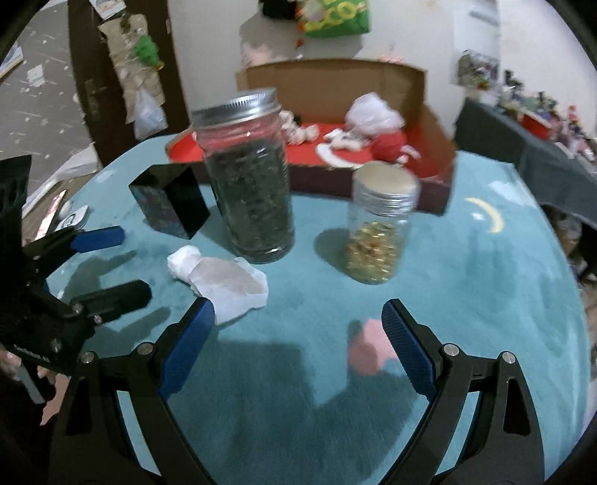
Input: What's the spatial distance between the spot at (186, 293) and the cloth at (367, 347)? (Unit: inches) Number only.
Output: 5.6
Input: The cloth at (367, 347): less than 10in from camera? Write 1 for yes and 0 for no.
Output: 1
Input: What's the camera's distance to the spot at (349, 163)? (Unit: inches) Number only.
Output: 11.4
Input: Estimate the distance between the camera and the spot at (285, 175). (Unit: inches) Number only.
Output: 6.1
Input: For the spot at (208, 238) and the spot at (413, 349), whose distance to the camera is larger?
Output: spot at (208, 238)
